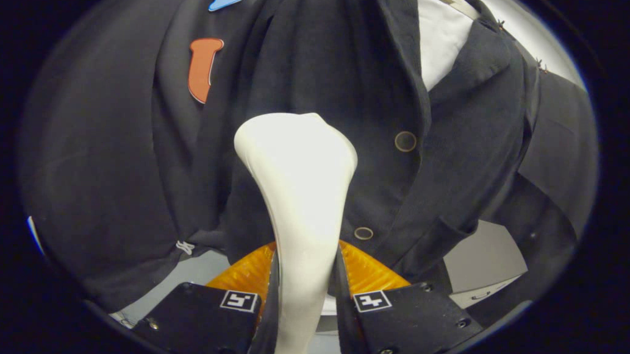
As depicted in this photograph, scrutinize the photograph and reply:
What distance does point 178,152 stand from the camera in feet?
2.425

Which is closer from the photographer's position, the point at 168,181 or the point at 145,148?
the point at 145,148

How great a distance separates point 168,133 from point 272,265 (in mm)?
886

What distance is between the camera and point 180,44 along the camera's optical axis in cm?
43.5

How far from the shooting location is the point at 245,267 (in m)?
0.100

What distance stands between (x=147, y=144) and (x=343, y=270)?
3.010ft

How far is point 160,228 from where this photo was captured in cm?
83.7

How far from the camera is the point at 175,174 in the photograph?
0.789 meters

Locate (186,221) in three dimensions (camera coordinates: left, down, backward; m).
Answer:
(0.775, 0.326, -0.983)

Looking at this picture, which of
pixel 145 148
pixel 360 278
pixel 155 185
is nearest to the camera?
pixel 360 278

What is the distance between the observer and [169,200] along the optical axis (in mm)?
845

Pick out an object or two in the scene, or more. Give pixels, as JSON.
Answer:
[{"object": "dark jacket", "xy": [342, 77]}, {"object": "white shirt", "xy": [440, 42]}, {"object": "white garment steamer", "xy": [298, 198]}, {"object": "black cloth wall", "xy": [98, 142]}]

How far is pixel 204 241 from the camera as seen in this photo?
1.103 m

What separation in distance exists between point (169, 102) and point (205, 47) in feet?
0.967

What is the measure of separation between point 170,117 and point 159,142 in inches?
5.68

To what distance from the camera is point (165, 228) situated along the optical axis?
0.877 m

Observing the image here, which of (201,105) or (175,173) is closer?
(201,105)

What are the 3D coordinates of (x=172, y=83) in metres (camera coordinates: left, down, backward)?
(0.573, -0.417, -0.536)
